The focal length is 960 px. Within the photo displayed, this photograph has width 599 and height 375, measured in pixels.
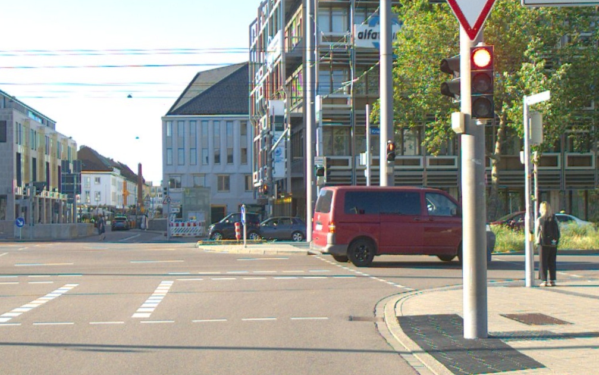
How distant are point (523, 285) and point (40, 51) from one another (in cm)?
2104

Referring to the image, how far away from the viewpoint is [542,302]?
1494 cm

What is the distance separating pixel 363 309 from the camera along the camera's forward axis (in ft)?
47.3

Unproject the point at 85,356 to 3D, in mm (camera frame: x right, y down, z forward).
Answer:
(-2201, 1655, 9782)

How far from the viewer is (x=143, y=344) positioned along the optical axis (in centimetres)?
1070

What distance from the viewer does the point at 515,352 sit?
9989mm

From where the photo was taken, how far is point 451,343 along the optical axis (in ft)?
36.0

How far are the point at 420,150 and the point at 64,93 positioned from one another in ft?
119

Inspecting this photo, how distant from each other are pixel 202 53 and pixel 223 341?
2420 centimetres

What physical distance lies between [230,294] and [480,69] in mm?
46269

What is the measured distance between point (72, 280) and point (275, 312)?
24.7 ft

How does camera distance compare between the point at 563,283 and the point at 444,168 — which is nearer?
the point at 563,283

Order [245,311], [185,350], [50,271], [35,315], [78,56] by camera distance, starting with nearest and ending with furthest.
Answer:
1. [185,350]
2. [35,315]
3. [245,311]
4. [50,271]
5. [78,56]

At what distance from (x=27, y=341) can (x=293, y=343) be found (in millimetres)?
3004

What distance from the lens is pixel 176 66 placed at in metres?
37.0

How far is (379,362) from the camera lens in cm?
948

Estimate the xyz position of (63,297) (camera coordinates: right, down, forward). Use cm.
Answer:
(-407, 181, 1640)

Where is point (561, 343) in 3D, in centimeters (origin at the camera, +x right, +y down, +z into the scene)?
(288, 163, 1061)

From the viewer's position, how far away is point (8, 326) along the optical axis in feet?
39.8

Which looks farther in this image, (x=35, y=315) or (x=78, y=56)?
(x=78, y=56)

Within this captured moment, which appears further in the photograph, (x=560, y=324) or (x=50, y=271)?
(x=50, y=271)

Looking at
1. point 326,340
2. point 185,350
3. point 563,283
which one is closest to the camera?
point 185,350

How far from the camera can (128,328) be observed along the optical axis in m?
12.2
